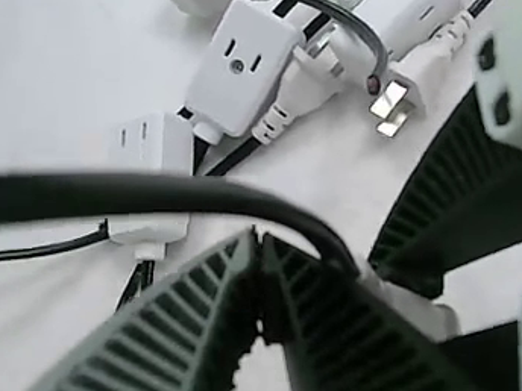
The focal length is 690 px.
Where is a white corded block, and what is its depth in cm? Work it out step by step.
Pixel: (254, 43)
Edges: (206, 139), (271, 10)
Size in pixels = √((271 - 206)² + (139 - 10)²) = 144 px
Physical size ≈ 5.2 cm
Distance from the camera = focal length · physical size / size in pixels = 690 · 5.2 / 144 = 24.9 cm
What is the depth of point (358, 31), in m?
0.216
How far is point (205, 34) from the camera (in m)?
0.267
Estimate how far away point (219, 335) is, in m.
0.103
